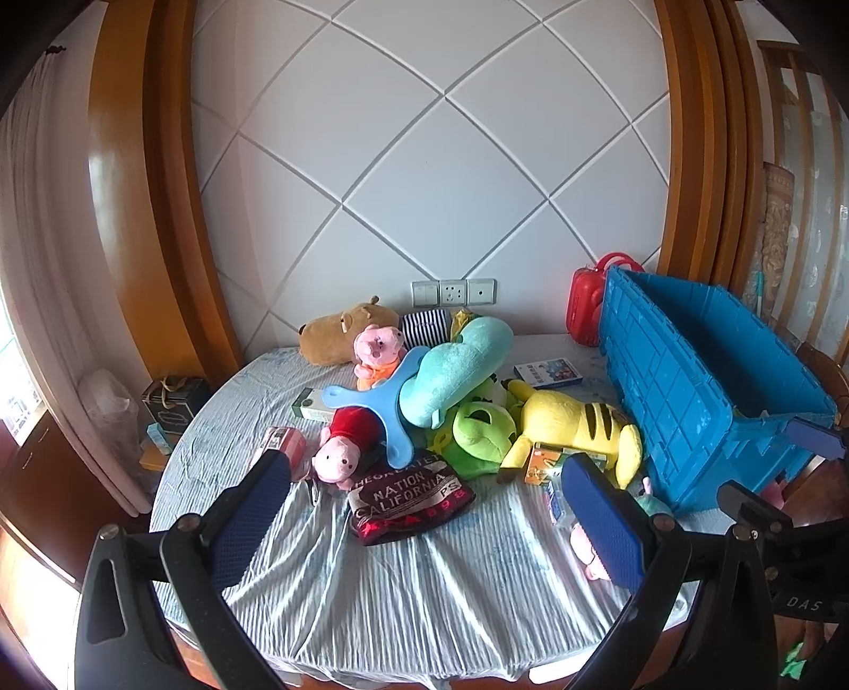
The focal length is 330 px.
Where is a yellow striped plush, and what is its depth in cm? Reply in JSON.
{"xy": [573, 424], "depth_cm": 54.5}
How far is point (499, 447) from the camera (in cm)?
57.8
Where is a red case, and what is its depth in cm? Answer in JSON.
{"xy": [589, 302], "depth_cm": 85.4}
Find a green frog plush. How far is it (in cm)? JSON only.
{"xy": [477, 434], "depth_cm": 57.5}
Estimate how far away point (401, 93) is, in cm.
67.2
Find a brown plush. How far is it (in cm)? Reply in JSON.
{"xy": [339, 329], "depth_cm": 89.0}
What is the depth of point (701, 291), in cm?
66.2
